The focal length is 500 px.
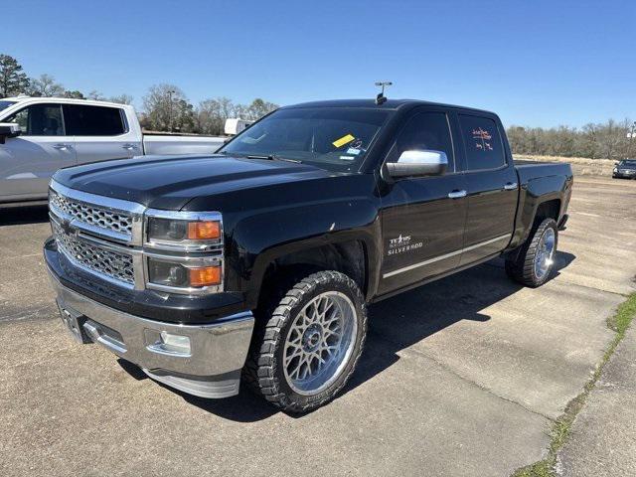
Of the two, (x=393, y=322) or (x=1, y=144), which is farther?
(x=1, y=144)

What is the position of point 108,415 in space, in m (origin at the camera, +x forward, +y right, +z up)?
(2.88, -1.21, -1.03)

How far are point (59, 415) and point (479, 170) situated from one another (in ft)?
12.4

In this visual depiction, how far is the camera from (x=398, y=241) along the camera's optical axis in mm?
3557

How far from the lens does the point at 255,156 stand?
12.7 feet

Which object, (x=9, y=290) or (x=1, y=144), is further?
(x=1, y=144)

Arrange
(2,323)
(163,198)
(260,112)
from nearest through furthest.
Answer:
(163,198) → (2,323) → (260,112)

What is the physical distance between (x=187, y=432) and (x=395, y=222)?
73.9 inches

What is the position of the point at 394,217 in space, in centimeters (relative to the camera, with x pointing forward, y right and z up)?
(346, 53, 15)

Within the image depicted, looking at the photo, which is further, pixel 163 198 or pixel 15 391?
pixel 15 391

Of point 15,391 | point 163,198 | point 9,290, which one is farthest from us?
point 9,290

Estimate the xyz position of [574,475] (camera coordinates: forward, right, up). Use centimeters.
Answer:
(265, 137, -126)

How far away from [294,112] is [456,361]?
2487mm

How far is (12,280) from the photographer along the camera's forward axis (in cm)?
496

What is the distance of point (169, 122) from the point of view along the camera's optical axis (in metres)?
55.4

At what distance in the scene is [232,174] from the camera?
9.64ft

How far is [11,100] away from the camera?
7.71 m

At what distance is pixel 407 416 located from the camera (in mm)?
3086

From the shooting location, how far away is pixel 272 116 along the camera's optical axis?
457cm

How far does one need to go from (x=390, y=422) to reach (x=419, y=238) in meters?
1.38

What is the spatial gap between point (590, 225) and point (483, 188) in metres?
8.81

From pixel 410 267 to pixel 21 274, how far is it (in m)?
4.02

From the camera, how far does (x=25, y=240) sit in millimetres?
6539
